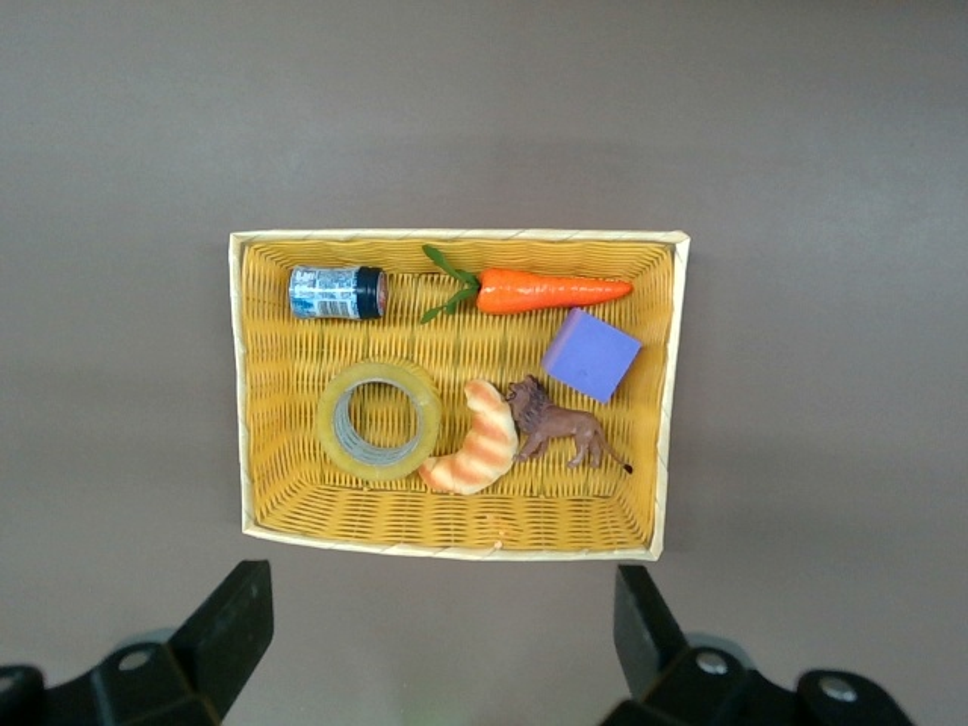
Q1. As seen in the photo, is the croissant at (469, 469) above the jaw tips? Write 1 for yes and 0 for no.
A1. 1

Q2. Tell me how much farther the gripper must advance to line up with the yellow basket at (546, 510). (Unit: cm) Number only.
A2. 39.1

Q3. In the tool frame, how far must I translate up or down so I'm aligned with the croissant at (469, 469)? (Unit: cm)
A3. down by 8.3

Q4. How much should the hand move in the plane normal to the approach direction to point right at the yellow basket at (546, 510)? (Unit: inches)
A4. right by 2.8 / down by 5.0

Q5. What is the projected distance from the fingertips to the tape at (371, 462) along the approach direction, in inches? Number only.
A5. 14.4

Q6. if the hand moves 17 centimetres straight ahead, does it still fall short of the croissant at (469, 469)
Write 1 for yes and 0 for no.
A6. 1

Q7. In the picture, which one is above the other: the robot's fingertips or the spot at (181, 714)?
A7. the robot's fingertips

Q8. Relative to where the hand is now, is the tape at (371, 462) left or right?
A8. left

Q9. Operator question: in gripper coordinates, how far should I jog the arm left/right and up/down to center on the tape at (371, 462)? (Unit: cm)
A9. left by 9.2 / down by 7.1

